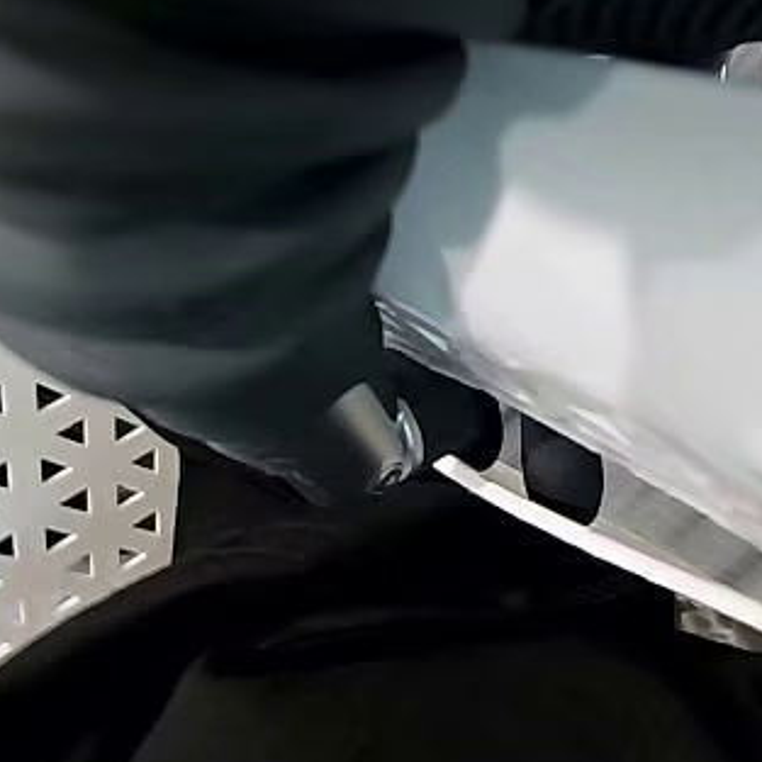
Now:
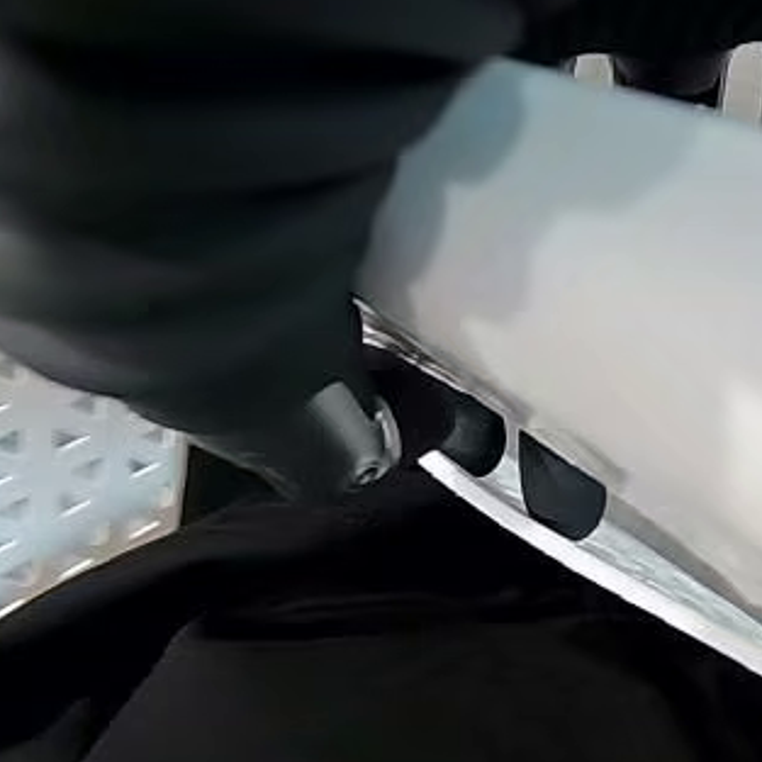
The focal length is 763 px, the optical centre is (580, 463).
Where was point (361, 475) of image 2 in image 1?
on the gripper
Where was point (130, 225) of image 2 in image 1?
on the gripper
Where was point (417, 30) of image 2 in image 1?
on the gripper
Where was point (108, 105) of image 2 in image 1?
on the gripper
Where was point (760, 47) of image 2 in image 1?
on the gripper
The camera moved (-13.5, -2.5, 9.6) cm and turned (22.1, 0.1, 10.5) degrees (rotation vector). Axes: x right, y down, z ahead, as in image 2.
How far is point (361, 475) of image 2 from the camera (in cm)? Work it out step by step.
Match in image 1: it moves with the camera, so can't triangulate
Estimated depth ≈ 9.3 cm
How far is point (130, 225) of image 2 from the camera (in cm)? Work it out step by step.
Match in image 1: it moves with the camera, so can't triangulate
Estimated depth ≈ 5.4 cm
